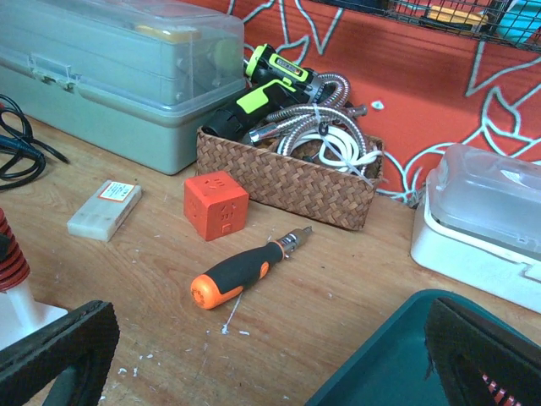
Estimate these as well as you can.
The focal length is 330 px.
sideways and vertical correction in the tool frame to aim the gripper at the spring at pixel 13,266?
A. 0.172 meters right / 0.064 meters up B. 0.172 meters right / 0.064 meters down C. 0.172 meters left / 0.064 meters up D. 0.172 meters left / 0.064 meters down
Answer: D
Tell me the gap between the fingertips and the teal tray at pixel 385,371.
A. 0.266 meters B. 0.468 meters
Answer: A
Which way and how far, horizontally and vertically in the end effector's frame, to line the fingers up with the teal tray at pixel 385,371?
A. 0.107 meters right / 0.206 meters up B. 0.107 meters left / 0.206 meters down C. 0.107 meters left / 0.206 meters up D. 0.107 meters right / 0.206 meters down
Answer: D
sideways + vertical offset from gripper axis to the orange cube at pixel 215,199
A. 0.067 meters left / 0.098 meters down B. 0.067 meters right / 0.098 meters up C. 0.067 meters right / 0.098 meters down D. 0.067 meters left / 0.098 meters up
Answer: A
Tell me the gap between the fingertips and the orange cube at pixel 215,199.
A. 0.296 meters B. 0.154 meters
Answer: A
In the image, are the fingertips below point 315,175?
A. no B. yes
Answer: B
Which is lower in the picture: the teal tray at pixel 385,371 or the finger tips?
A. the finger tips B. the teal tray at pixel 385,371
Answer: B
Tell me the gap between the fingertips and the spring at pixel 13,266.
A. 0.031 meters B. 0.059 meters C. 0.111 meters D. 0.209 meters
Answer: D
